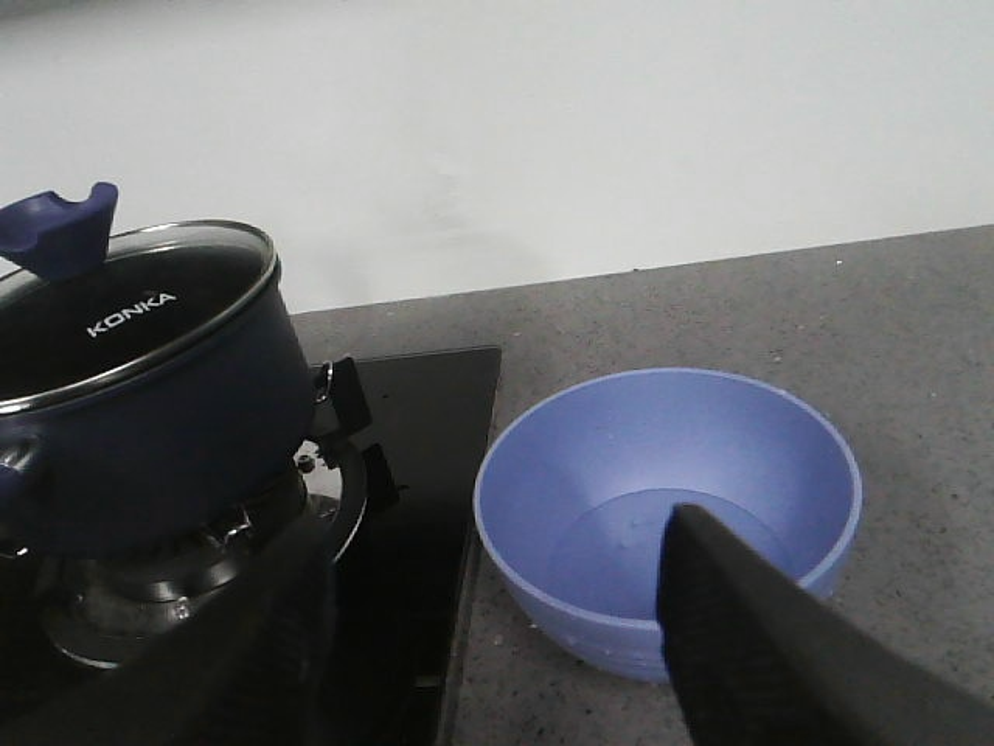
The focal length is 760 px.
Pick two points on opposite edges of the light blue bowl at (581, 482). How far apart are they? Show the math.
Actual size ~ 14.6 cm
Edges: (510, 589), (828, 423)
Size in the image = sqrt((828 - 510)**2 + (589 - 423)**2) = 359 px
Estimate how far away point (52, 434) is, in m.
0.294
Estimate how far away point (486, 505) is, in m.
0.322
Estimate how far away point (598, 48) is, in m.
0.537
